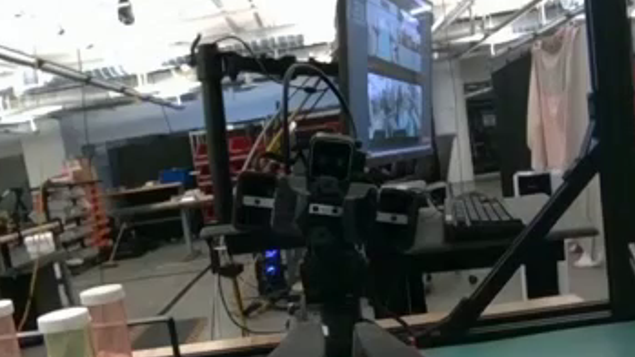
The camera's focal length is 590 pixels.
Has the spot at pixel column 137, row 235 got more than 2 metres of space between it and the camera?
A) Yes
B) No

A

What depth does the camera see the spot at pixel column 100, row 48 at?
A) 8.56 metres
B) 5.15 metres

B

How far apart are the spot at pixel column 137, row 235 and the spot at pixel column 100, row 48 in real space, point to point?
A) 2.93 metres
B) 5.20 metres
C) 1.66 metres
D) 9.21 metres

C

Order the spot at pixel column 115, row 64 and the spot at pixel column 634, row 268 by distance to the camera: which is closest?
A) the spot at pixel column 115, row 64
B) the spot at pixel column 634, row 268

B

